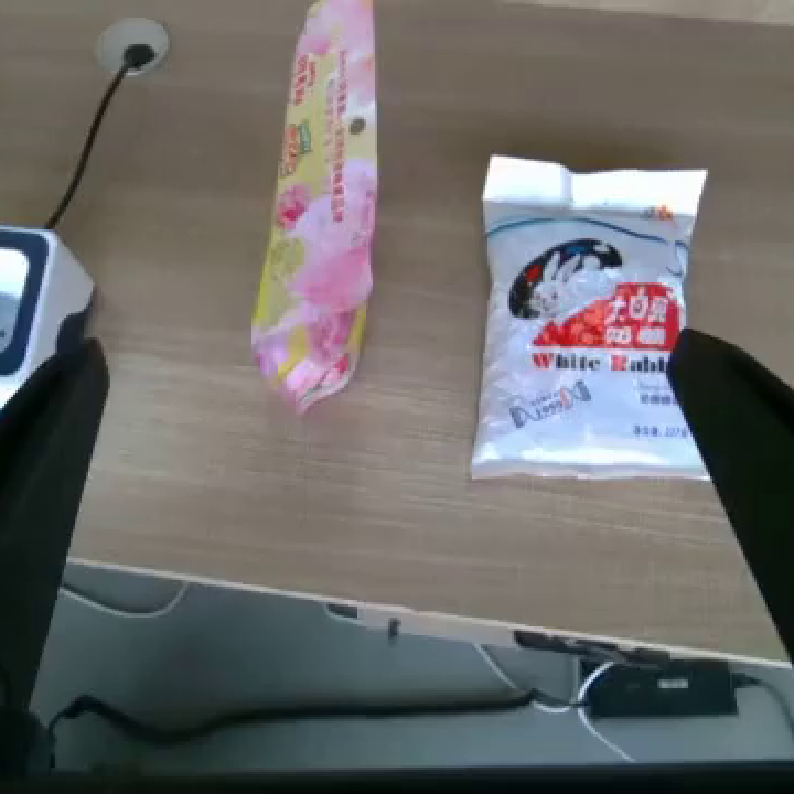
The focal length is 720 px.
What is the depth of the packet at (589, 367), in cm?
46.5
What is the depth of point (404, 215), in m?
0.507
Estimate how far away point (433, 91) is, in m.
0.547
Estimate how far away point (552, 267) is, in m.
0.448
